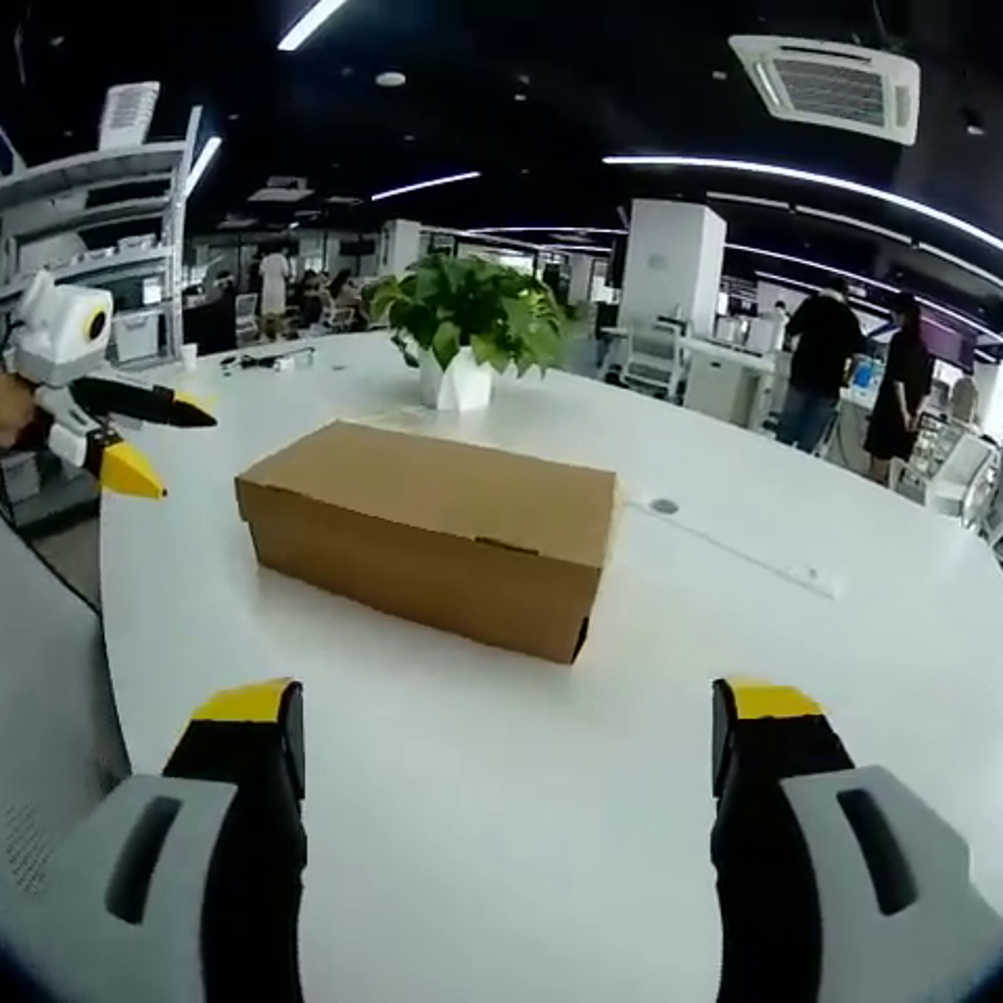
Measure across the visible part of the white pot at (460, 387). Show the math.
True size ≈ 13.6 cm
Opposite edges: (421, 379), (492, 379)
Size in the image = 492 − 421 = 71 px
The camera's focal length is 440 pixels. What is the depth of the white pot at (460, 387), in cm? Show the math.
Depth = focal length × true size ÷ size in the image = 440 × 13.6 ÷ 71 = 84.3 cm
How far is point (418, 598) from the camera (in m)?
0.312
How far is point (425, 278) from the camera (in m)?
0.645
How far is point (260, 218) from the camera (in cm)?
502.8
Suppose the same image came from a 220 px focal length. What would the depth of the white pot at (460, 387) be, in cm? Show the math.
Depth = focal length × true size ÷ size in the image = 220 × 13.6 ÷ 71 = 42.1 cm
